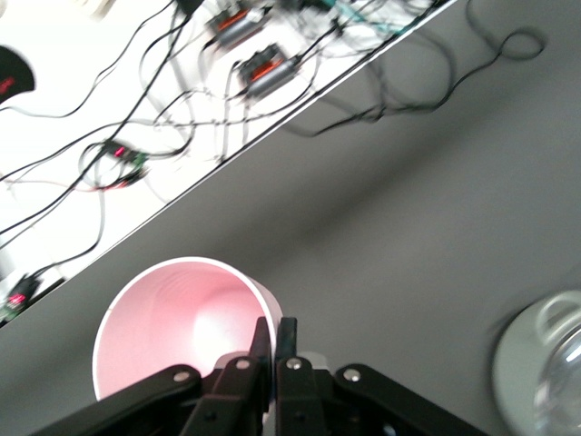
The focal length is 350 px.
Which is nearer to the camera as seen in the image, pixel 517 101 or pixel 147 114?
pixel 517 101

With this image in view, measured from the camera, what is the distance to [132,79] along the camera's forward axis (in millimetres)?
651

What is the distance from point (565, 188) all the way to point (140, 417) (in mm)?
666

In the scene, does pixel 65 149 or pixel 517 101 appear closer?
pixel 517 101

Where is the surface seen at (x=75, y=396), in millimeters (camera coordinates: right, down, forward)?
(-381, 311, 610)

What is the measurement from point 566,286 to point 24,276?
0.928 meters

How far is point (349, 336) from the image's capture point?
0.569m

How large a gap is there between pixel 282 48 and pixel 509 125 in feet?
1.332

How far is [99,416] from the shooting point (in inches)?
3.71

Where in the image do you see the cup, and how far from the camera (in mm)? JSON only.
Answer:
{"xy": [173, 317], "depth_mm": 186}

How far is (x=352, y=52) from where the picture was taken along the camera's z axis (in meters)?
0.610

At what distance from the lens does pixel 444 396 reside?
0.546 meters

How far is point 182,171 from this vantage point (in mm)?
629

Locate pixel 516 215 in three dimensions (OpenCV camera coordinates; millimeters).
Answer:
(358, -6, 557)

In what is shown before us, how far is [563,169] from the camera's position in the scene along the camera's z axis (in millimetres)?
555

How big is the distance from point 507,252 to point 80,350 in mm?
741

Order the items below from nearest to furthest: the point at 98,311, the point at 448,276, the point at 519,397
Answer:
the point at 519,397, the point at 448,276, the point at 98,311

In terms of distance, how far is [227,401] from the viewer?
9.3 cm
